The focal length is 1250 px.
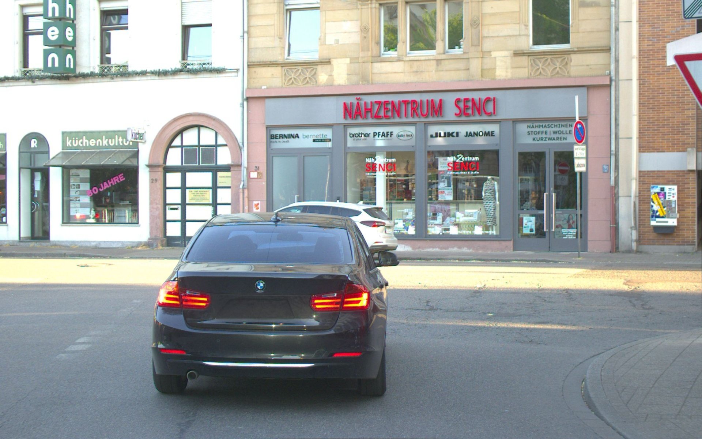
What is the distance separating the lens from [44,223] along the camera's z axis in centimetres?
4005

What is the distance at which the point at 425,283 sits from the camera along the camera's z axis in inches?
838

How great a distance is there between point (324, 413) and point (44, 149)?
32550mm

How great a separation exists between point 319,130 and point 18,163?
12.2 meters

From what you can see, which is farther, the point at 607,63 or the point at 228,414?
the point at 607,63

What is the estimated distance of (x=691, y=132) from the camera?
32.3 metres

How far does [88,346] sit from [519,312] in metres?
5.94

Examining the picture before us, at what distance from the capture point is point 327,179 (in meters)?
35.9

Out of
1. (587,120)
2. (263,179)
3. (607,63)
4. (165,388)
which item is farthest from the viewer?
(263,179)

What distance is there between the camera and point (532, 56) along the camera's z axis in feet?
111

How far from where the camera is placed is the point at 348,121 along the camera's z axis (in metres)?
35.5

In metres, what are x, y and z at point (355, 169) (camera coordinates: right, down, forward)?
(0.20, -1.29, 35.56)

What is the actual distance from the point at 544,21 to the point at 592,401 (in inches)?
990

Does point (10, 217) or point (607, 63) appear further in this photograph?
point (10, 217)

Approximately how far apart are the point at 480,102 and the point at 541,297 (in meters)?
16.0

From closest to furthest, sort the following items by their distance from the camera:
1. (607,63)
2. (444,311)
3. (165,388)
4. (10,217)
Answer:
(165,388), (444,311), (607,63), (10,217)

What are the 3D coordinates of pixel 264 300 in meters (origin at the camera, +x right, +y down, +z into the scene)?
(-0.58, 0.59, 8.71)

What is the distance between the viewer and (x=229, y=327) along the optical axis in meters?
8.82

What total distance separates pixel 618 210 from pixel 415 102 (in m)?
6.30

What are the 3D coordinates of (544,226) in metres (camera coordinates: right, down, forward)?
(5.27, 0.31, 33.68)

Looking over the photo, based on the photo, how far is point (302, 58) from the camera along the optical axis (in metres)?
39.2

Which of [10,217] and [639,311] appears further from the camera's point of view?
[10,217]

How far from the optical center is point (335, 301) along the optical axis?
8.80 metres
